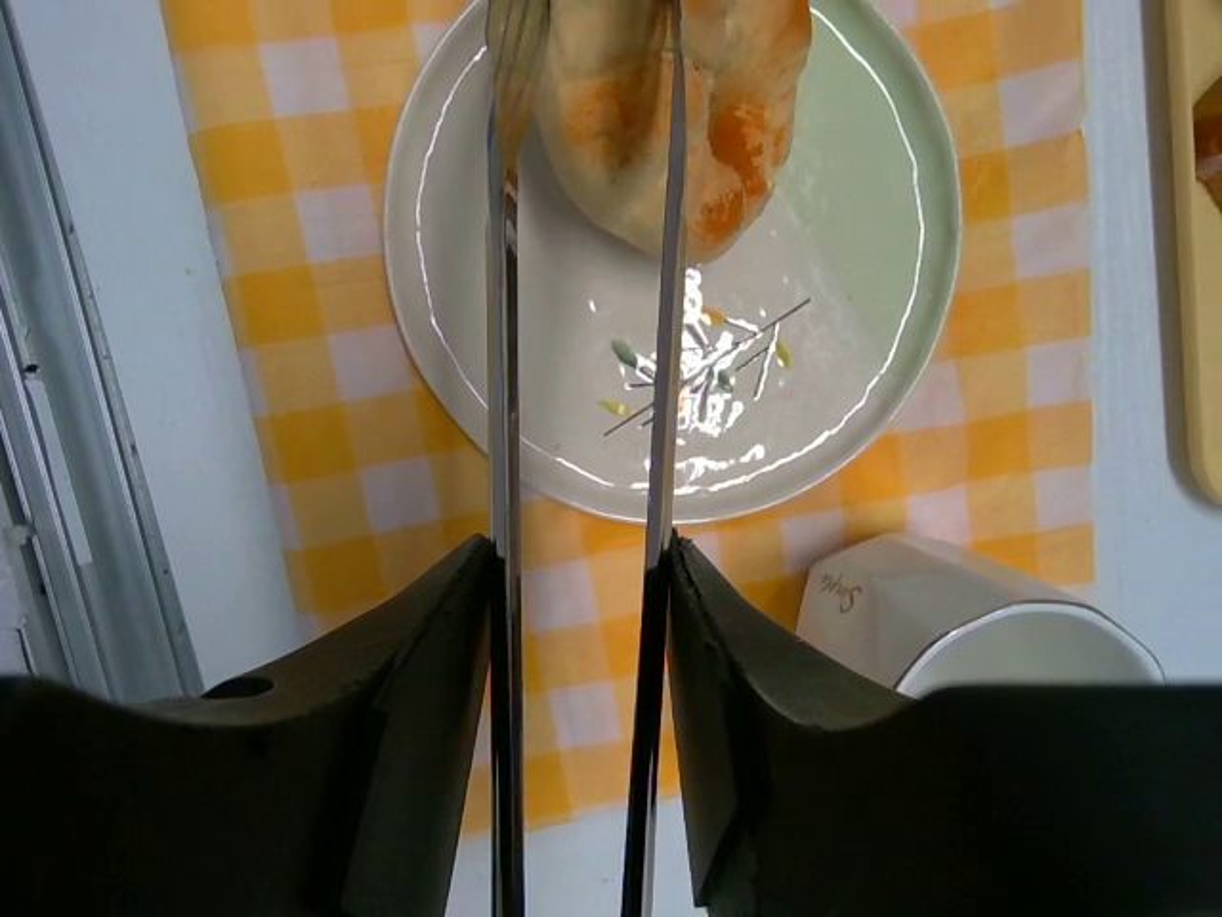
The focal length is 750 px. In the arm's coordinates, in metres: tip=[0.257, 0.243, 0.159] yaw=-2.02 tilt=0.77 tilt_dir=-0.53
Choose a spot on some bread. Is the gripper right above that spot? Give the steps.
Bread: at (604, 81)
Going straight down, the gripper lands at: (567, 469)
Gap right in the image: about 0.009 m
Gap up in the image: about 0.120 m
Image right, in the arm's axes = (cos(yaw), sin(yaw)) = (cos(-2.02), sin(-2.02)) = (-0.434, -0.901)
Image up, in the arm's axes = (-sin(yaw), cos(yaw)) = (0.901, -0.434)
Move = gap right * image right + gap up * image up = 0.009 * (-0.434, -0.901) + 0.120 * (0.901, -0.434) = (0.104, -0.060) m
New position = tip + move = (0.257, 0.243) + (0.104, -0.060) = (0.361, 0.183) m
Length of the move = sqrt(0.104^2 + (-0.060)^2) = 0.120 m
Lined up (within 0.02 m)? 0.120 >= 0.02, so no
